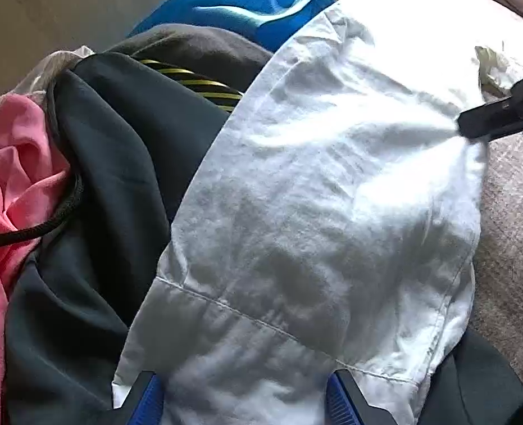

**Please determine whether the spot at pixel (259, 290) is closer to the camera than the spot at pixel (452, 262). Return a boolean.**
True

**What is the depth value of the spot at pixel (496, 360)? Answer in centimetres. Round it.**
11 cm

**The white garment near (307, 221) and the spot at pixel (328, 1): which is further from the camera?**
The spot at pixel (328, 1)

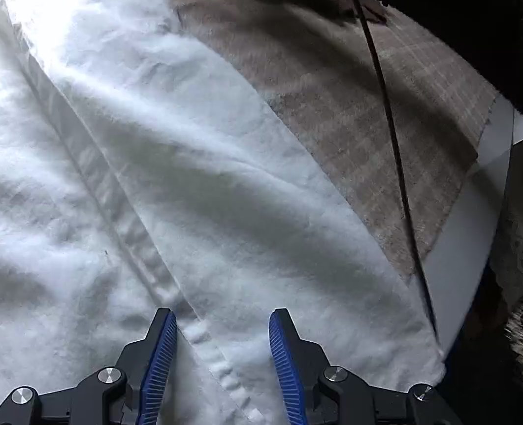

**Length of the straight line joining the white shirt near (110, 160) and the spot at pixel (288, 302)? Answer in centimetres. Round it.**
10 cm

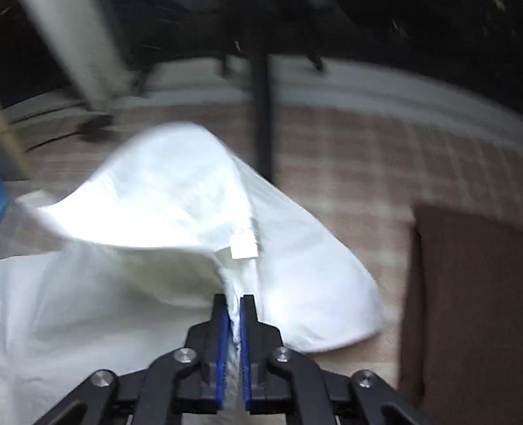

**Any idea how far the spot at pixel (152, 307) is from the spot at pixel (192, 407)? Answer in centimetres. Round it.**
10 cm

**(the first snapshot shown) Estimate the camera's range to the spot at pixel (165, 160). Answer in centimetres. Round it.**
13 cm

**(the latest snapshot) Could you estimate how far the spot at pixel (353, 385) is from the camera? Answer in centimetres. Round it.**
6 cm

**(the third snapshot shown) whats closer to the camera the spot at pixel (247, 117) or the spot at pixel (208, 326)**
The spot at pixel (208, 326)

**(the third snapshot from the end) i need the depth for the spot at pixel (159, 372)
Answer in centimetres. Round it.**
10 cm

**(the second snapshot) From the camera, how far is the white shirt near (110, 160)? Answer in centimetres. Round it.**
12 cm

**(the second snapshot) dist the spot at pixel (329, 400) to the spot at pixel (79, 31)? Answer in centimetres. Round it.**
22 cm

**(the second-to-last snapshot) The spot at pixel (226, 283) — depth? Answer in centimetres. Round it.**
12 cm

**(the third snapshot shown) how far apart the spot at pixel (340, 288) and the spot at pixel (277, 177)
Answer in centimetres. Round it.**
10 cm

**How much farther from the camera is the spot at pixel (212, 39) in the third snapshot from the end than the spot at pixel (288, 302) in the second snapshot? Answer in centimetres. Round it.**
4 cm

